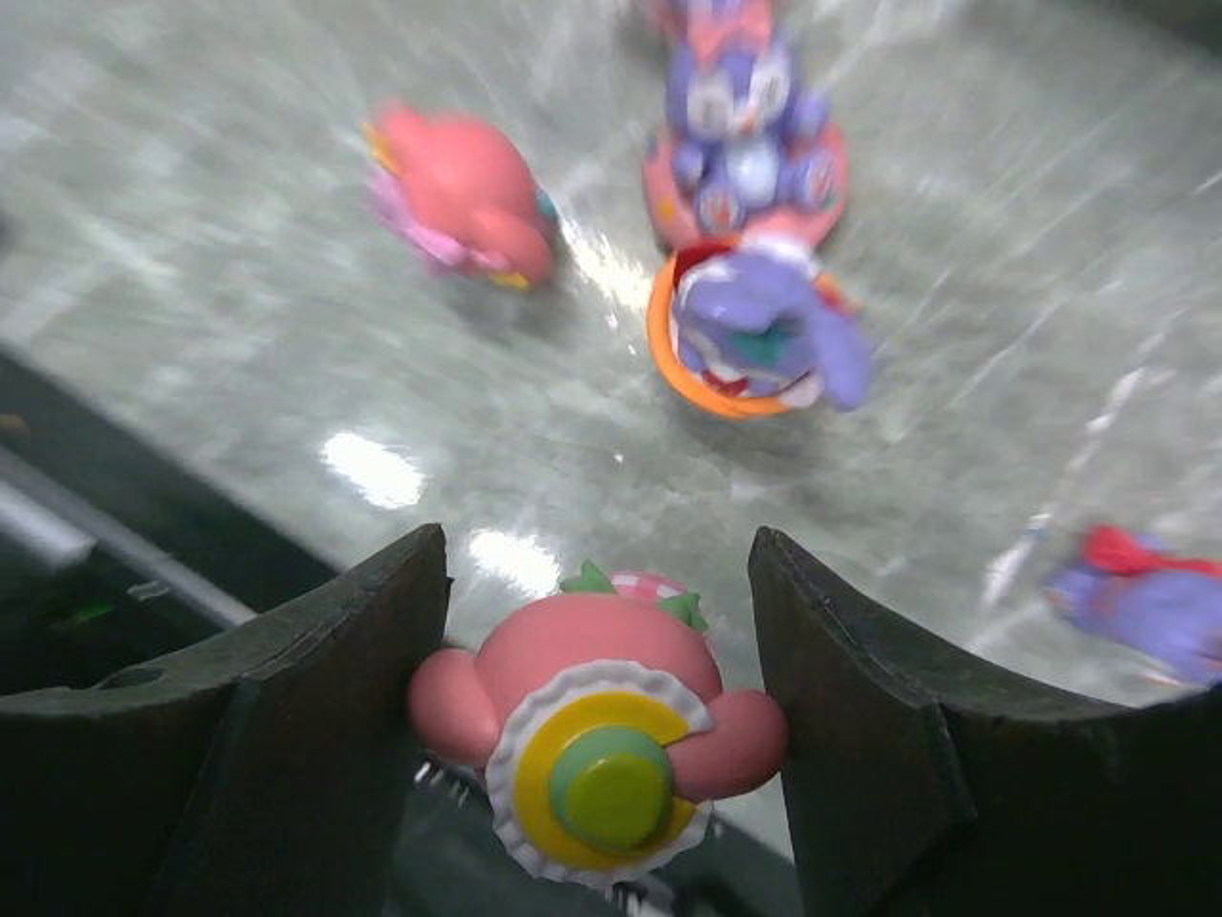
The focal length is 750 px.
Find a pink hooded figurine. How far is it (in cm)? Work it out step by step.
Location: (600, 726)
Endpoints: (518, 611), (690, 845)
Apparent size = √((690 - 518)² + (845 - 611)²) = 290 px
Actual size ≈ 4.1 cm
Distance = focal length × actual size / apparent size = 750 × 4.1 / 290 = 10.6 cm
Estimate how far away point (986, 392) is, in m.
0.238
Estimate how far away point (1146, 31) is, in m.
0.235
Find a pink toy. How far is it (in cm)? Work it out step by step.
Location: (455, 190)
Endpoints: (444, 269), (478, 120)
Apparent size = √((478 - 444)² + (269 - 120)²) = 153 px
Actual size ≈ 4.2 cm
Distance = focal length × actual size / apparent size = 750 × 4.2 / 153 = 20.6 cm
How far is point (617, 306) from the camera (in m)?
0.246
